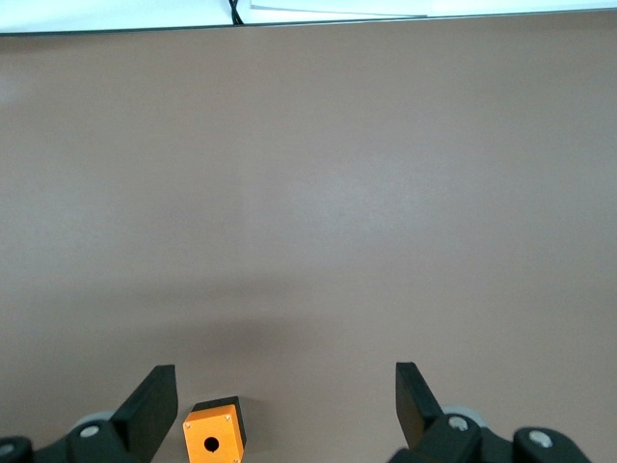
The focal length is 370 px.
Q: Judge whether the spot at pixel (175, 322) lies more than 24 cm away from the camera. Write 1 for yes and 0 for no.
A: 1
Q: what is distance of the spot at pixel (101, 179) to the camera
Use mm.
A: 597
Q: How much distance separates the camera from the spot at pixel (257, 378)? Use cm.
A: 59.9
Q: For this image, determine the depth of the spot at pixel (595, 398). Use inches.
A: 23.8
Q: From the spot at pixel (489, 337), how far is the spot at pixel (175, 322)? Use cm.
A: 50.8
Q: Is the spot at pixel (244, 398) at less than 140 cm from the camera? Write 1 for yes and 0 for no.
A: 1
